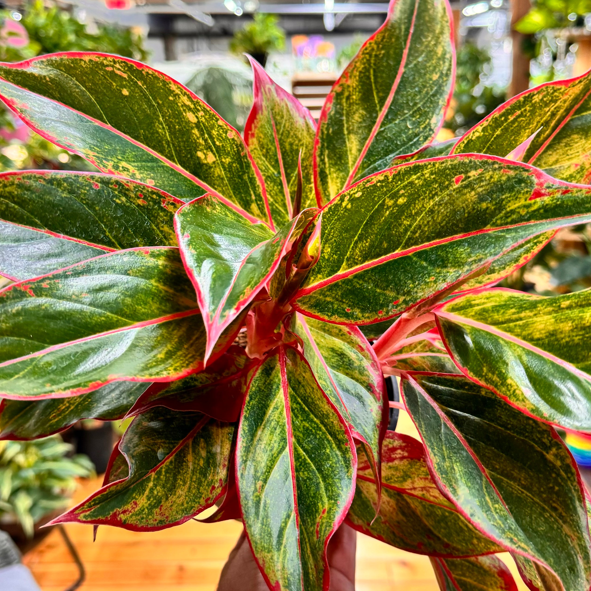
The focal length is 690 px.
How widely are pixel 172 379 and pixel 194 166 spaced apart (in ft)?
0.60

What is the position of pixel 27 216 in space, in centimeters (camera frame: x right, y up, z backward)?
(-17, 5, -43)

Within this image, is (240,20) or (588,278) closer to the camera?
(588,278)

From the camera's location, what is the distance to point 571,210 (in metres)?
0.36

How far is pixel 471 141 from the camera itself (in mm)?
486

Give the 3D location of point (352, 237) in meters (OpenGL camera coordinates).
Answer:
(0.03, 0.03, -0.40)

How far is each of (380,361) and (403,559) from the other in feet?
8.87

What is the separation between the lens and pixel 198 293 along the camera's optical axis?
35 centimetres

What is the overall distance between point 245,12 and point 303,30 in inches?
212

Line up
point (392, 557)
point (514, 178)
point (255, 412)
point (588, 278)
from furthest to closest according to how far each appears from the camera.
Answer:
point (392, 557) → point (588, 278) → point (255, 412) → point (514, 178)

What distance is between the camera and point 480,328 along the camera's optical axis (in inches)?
18.0

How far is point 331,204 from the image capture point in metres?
0.41

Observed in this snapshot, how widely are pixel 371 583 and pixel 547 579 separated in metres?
2.57

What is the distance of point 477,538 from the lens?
510 millimetres

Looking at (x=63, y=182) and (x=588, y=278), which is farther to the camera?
(x=588, y=278)

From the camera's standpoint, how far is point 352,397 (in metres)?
0.43

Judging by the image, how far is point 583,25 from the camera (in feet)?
8.63

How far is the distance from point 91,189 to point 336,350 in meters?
0.19

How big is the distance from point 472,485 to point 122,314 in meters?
0.24

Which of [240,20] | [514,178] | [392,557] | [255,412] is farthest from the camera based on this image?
[240,20]

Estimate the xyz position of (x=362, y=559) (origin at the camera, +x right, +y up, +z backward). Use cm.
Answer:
(29, -114, -297)

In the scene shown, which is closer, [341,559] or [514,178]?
[514,178]

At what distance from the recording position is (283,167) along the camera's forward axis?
55cm
